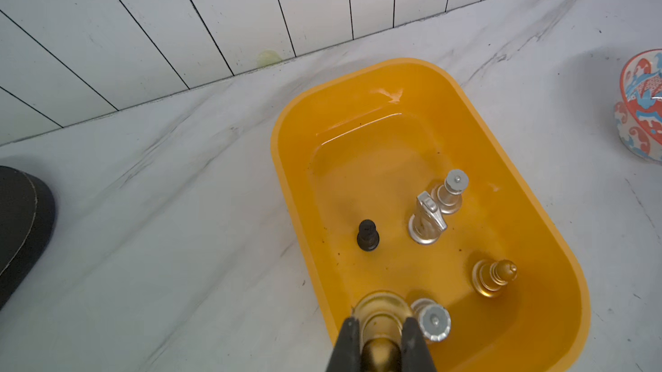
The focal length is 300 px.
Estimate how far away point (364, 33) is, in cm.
39.2
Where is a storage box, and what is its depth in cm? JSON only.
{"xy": [292, 150], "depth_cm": 26.2}
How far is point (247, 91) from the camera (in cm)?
32.9
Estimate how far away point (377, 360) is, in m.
0.09
